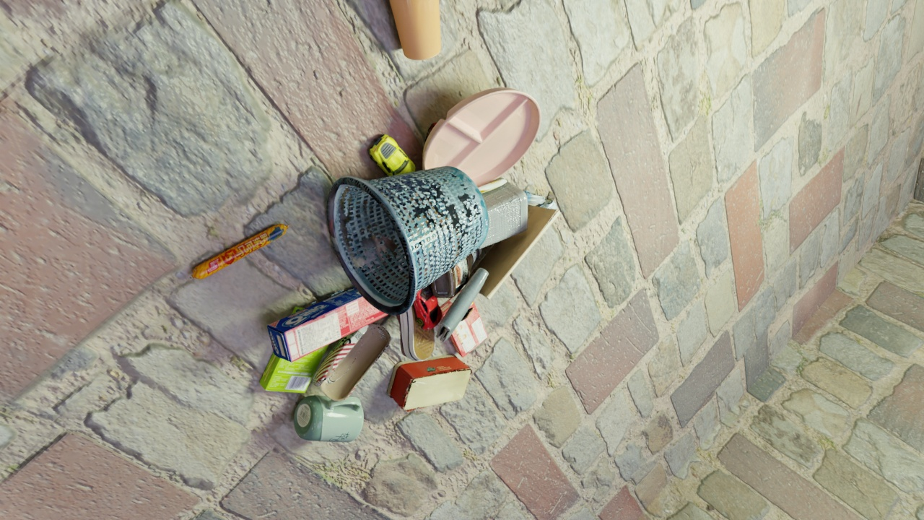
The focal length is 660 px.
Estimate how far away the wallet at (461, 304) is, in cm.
120.5
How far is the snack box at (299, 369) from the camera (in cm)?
115.3
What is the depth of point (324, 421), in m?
1.18
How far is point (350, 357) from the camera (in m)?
1.16
